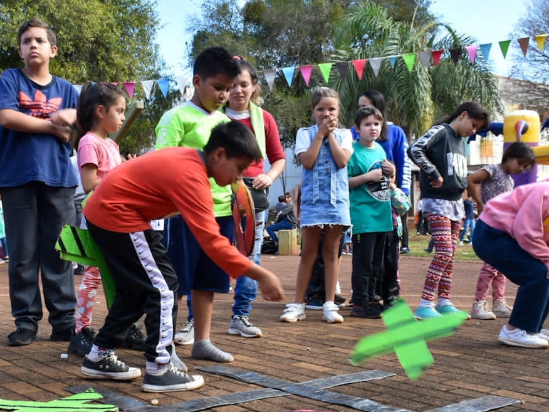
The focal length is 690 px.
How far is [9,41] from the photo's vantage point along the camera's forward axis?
793 inches

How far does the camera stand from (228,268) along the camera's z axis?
293cm

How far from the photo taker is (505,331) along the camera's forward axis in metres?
4.66

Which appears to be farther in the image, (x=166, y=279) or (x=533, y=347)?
(x=533, y=347)

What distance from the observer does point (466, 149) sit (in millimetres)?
6355

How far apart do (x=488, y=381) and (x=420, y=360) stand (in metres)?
0.36

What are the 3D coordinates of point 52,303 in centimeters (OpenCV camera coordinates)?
(-144, 63, 436)

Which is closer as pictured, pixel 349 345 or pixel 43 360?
pixel 43 360

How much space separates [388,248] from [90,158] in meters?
3.01

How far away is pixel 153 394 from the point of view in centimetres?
315

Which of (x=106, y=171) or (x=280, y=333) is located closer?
(x=106, y=171)

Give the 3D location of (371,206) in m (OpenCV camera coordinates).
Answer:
(0.81, 0.01, 5.84)

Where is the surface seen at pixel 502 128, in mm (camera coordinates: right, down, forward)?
(5460, -1840, 16959)

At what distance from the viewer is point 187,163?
10.1 ft

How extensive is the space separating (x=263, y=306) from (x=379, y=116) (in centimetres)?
209

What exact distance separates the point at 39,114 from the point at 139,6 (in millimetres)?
23149

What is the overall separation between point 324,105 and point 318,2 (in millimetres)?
33404

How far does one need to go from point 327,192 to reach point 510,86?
1378 inches

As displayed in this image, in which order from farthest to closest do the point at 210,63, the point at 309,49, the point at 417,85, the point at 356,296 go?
the point at 309,49, the point at 417,85, the point at 356,296, the point at 210,63

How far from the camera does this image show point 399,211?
598 cm

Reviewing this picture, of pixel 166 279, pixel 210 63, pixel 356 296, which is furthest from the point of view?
pixel 356 296

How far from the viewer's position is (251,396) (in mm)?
3125

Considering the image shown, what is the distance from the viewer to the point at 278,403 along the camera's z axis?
9.96ft
